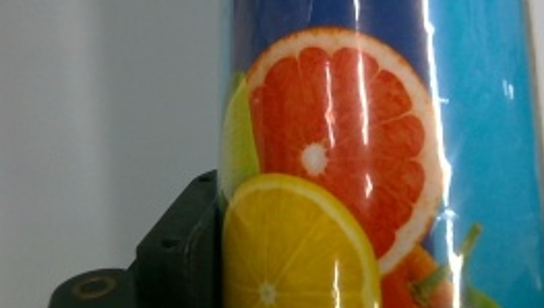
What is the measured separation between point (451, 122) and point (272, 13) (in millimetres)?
34

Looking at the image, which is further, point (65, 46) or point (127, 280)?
point (65, 46)

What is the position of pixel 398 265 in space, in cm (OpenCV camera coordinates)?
(1.8, 1.6, 6.2)

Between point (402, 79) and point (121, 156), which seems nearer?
point (402, 79)

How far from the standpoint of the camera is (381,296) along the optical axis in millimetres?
62

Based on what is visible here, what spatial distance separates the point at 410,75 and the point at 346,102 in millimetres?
11

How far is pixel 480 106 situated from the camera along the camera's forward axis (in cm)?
6.6

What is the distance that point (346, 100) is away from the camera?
6.8 cm

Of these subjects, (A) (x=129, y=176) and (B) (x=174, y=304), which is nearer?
(B) (x=174, y=304)

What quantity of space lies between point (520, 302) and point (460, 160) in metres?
0.02

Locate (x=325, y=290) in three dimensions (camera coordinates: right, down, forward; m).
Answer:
(0.008, 0.020, 0.064)

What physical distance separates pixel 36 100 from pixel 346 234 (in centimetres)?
17.7

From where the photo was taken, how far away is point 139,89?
21.2 centimetres

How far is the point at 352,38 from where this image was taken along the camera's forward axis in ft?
0.23

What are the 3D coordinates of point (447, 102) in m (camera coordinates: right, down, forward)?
(0.027, -0.008, 0.065)

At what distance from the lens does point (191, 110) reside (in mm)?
216

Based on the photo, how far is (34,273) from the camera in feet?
0.63

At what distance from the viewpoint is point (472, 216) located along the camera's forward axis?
6.3 centimetres

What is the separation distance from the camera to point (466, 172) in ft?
0.21

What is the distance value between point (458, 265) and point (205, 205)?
0.149 ft

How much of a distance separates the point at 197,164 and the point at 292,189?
149mm
